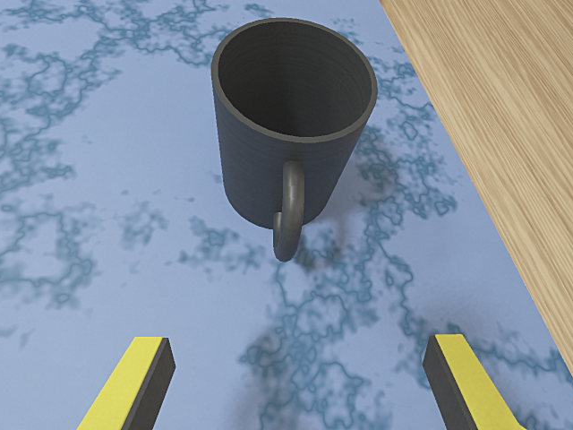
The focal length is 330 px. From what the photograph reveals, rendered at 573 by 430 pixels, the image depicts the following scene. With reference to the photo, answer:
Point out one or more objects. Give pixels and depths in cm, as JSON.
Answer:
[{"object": "mug", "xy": [292, 99], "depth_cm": 22.1}]

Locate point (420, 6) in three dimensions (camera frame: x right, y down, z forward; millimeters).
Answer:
(580, -896, 1402)

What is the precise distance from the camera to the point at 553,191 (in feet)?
3.490

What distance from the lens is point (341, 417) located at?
7.32 inches

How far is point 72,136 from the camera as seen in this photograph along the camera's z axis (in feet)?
0.794

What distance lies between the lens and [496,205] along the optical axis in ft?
3.323

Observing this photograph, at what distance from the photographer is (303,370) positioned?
19.4 centimetres

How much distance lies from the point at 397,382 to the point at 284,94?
19.3cm

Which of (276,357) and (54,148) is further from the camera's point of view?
(54,148)

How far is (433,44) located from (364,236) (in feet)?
4.562

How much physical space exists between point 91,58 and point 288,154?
0.726ft

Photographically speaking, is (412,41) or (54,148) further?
(412,41)

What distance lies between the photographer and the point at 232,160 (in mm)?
177

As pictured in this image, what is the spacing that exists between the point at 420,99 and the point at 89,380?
0.319 metres

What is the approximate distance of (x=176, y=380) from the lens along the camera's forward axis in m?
0.186

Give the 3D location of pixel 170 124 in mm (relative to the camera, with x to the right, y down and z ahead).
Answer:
(-86, -68, 256)

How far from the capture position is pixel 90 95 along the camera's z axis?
0.258m
